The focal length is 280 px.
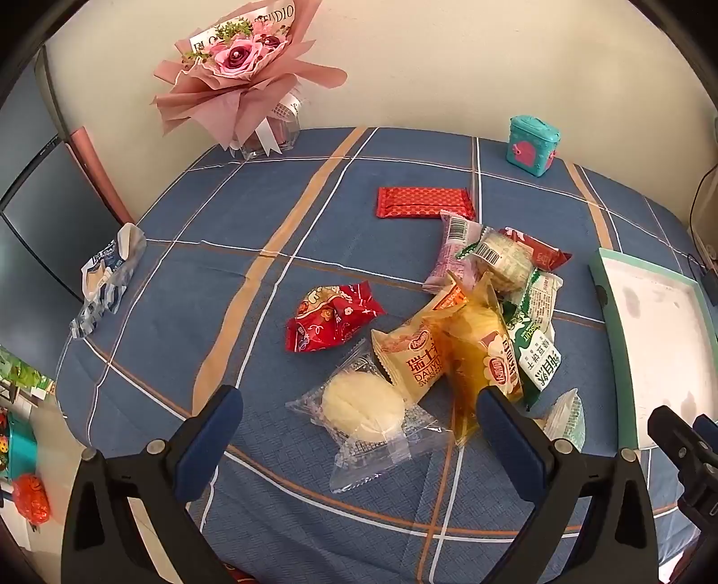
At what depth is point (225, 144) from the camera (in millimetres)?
354

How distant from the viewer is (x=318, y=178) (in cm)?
38.3

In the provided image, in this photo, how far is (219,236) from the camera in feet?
1.127

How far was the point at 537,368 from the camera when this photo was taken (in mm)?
181

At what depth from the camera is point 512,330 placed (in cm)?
19.4

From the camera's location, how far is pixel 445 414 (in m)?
0.197

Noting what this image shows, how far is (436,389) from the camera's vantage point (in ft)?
0.682

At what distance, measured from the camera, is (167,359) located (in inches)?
9.86

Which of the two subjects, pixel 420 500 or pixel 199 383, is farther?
pixel 199 383

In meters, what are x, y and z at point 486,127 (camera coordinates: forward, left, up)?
(0.428, -0.264, 0.370)

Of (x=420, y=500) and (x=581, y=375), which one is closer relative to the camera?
(x=420, y=500)

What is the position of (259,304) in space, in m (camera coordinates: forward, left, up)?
(0.273, 0.102, 0.004)

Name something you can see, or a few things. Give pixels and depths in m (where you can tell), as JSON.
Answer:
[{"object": "flat red bar", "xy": [424, 202], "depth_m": 0.314}, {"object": "crumpled red pack", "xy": [330, 321], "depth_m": 0.213}, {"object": "yellow pack", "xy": [483, 355], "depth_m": 0.160}, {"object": "small teal box", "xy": [532, 139], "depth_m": 0.305}, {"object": "crumpled blue-white wrapper", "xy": [110, 274]}, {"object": "clear-wrapped white cake", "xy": [364, 407]}]

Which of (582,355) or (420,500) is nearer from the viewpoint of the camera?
(420,500)

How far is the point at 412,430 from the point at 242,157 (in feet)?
1.912

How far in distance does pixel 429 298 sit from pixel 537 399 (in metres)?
0.136

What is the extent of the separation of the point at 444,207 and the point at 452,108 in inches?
12.41

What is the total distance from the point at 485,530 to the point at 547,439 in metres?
0.152
